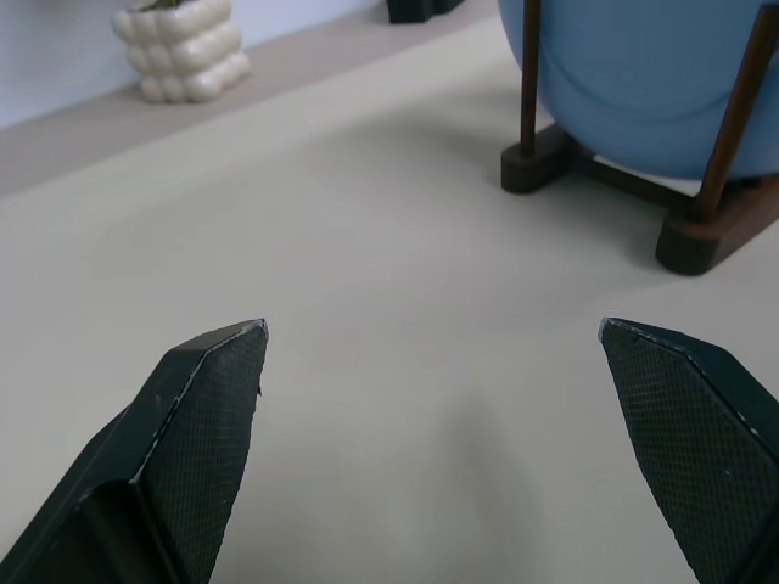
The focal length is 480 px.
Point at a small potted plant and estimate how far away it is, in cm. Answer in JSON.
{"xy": [188, 55], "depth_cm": 43.4}
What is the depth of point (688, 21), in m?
0.164
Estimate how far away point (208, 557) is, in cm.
6.9
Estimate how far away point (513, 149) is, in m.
0.259
